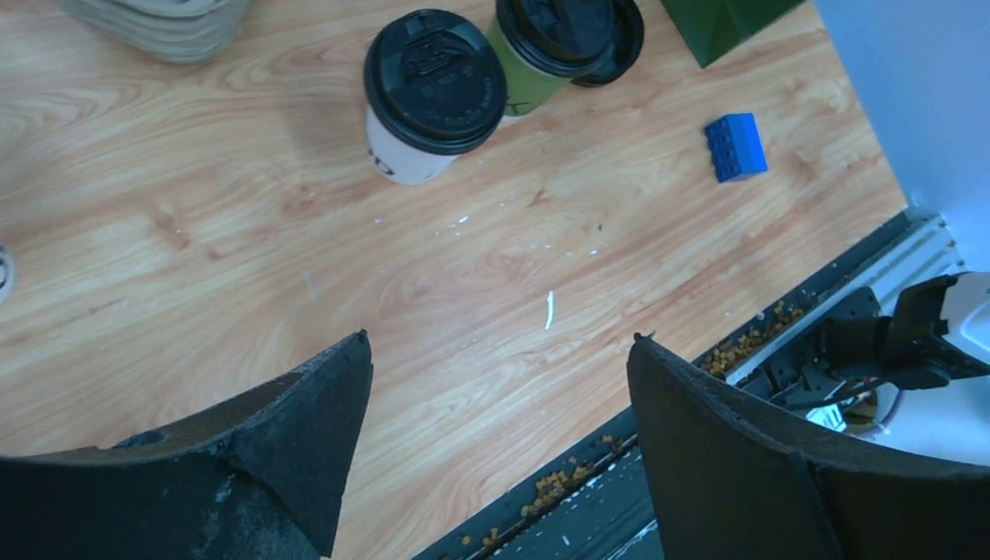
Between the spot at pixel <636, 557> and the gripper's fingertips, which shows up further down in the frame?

The spot at pixel <636, 557>.

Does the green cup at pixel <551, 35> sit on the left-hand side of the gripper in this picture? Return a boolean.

False

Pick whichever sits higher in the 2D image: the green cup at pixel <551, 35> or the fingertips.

The green cup at pixel <551, 35>.

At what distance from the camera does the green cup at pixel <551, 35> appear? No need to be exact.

13 inches.

